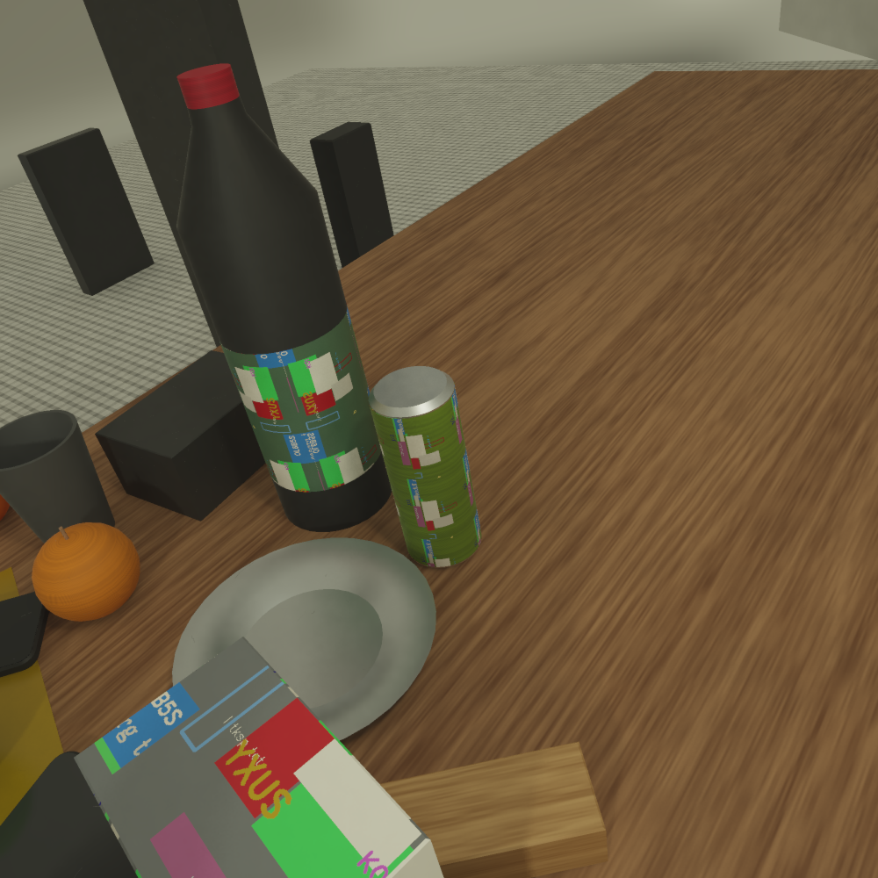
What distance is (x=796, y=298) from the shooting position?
0.73 m

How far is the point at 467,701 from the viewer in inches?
17.35

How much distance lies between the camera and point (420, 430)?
1.488 feet

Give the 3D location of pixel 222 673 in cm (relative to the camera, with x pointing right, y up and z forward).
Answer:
(-7.4, -8.1, 26.5)

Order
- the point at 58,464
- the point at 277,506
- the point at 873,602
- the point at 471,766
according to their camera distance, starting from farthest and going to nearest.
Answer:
the point at 277,506
the point at 58,464
the point at 873,602
the point at 471,766

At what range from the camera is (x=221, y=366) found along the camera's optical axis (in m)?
0.67

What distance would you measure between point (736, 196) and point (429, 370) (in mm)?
648

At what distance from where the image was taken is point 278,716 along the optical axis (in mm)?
248

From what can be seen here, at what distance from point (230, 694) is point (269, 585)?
0.27 m

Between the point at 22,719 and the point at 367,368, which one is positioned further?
the point at 367,368

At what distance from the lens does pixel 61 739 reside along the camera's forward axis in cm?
46.5

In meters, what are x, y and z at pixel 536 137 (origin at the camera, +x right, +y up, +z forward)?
(0.458, 1.425, 3.651)

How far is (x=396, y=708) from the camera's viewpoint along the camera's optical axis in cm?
44.4

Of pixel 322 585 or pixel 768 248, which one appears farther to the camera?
pixel 768 248

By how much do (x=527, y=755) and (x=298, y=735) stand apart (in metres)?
0.17

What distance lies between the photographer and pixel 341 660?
1.552 feet

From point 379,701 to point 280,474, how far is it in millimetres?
189
